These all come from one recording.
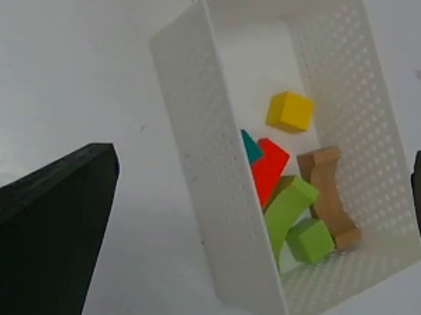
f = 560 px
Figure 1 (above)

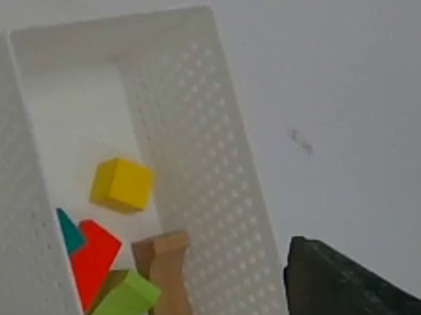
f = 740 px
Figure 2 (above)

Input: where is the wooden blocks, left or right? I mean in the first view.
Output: right
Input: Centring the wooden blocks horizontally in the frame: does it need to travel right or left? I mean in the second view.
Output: right
